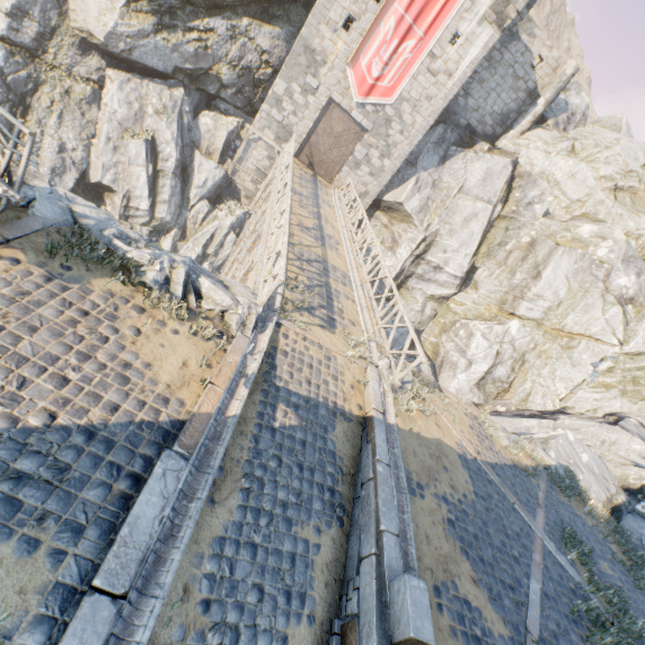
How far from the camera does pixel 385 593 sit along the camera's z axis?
525cm

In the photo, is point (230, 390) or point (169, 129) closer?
point (230, 390)

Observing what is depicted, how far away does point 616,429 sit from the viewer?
1720 centimetres

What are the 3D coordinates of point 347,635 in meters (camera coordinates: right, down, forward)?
(0.37, 4.62, 5.18)

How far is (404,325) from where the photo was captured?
10.6m

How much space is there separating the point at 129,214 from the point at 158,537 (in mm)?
21945

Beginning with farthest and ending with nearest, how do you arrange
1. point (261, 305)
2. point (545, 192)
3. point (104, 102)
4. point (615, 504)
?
point (545, 192), point (104, 102), point (615, 504), point (261, 305)

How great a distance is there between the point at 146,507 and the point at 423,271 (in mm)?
24212

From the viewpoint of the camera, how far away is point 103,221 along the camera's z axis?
7342mm

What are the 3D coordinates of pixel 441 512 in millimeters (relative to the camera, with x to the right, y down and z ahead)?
(2510, 4022, 7480)

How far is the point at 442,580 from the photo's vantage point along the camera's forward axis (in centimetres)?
619

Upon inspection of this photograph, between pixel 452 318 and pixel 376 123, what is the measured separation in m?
13.5

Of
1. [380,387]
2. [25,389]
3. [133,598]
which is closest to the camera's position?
[133,598]

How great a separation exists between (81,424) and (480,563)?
7613mm

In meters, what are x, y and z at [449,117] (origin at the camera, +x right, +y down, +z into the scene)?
(8.76, -14.08, 25.30)

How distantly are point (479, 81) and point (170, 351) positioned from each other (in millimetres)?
27516

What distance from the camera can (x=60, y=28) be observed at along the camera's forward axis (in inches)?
758

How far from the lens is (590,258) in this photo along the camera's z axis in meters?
22.1

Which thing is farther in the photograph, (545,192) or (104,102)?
(545,192)

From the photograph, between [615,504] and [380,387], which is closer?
[380,387]

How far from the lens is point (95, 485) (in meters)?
4.10

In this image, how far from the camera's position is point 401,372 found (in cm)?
965

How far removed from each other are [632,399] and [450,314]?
10.9 metres
